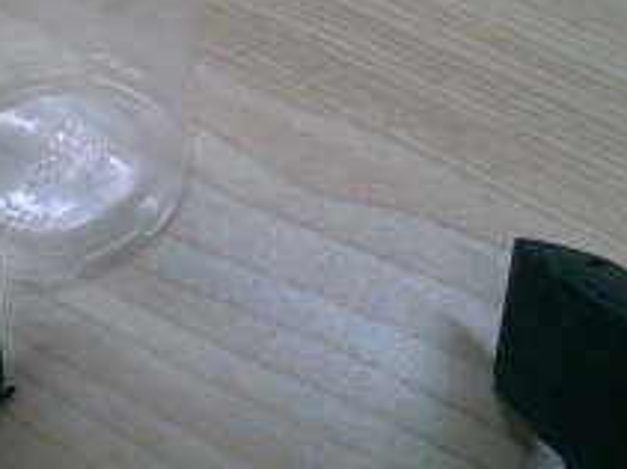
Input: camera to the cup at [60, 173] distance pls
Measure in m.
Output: 0.112 m
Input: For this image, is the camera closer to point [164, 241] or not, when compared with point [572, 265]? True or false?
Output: false
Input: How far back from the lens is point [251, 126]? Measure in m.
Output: 0.126 m
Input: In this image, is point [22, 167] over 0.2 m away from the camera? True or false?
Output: false
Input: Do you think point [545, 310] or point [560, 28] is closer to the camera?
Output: point [545, 310]
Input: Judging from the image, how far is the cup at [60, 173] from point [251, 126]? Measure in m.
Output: 0.038 m
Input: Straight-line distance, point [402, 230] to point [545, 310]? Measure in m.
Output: 0.037 m
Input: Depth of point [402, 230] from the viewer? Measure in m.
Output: 0.120 m
